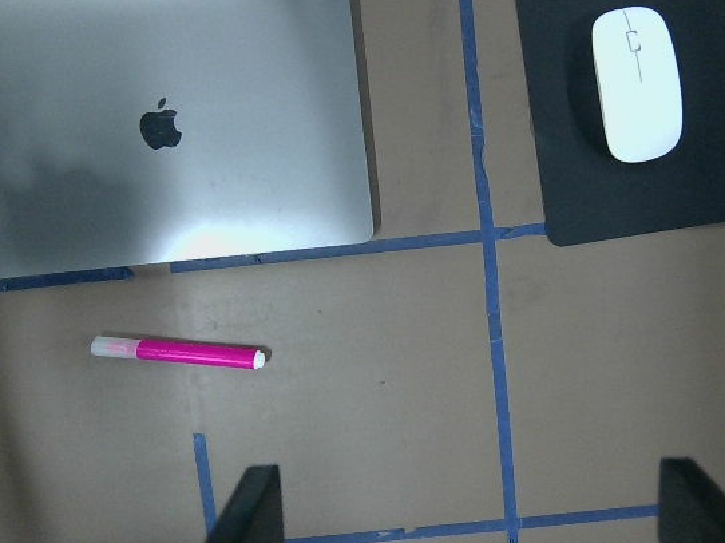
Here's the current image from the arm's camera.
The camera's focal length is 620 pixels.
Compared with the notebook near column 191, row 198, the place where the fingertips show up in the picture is lower.
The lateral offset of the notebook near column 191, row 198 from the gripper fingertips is 7.3 inches to the left.
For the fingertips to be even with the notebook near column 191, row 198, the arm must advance 12.7 inches.
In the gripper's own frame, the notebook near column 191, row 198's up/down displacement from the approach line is 2.5 inches up.
